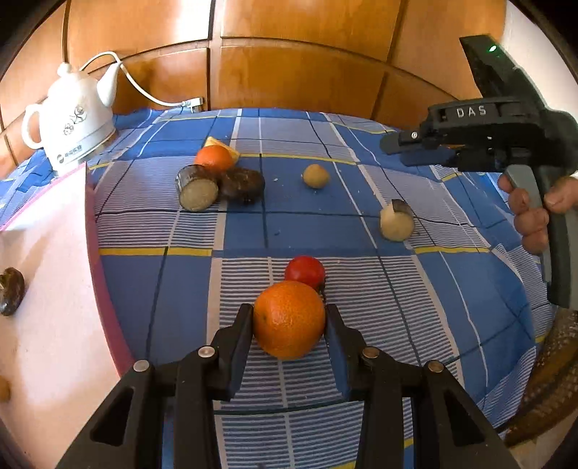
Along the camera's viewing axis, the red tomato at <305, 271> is 134mm out.
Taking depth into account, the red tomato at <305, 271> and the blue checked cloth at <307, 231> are 61mm apart.
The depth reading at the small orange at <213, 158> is 189mm.
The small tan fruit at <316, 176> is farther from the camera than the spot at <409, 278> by 49mm.
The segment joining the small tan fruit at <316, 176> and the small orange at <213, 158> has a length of 104mm.
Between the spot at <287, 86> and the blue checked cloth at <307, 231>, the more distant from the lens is the spot at <287, 86>.
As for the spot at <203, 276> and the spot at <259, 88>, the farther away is the spot at <259, 88>.
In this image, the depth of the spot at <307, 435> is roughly 89mm.
